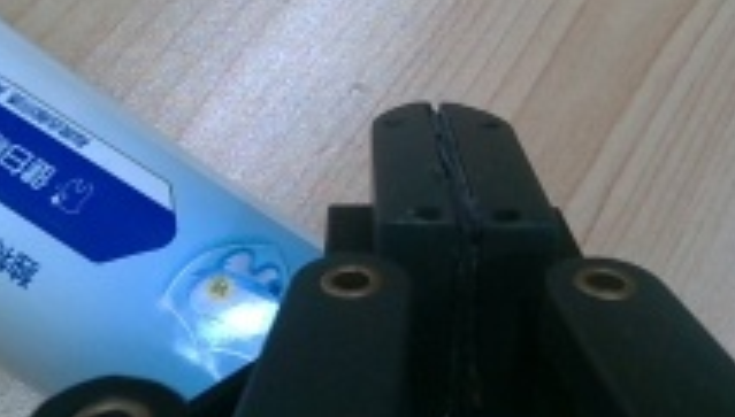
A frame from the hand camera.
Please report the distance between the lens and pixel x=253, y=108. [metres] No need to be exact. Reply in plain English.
I'd say 0.14m.
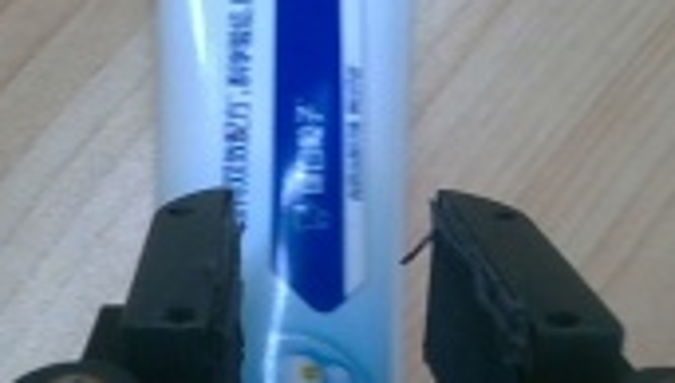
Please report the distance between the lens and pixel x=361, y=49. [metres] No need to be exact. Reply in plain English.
I'd say 0.14m.
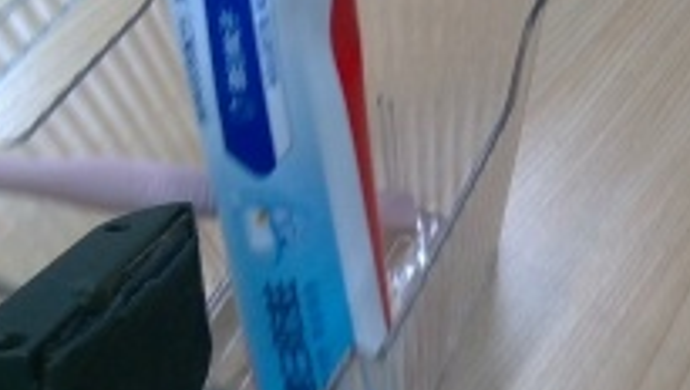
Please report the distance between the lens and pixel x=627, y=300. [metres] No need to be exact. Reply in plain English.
I'd say 0.22m.
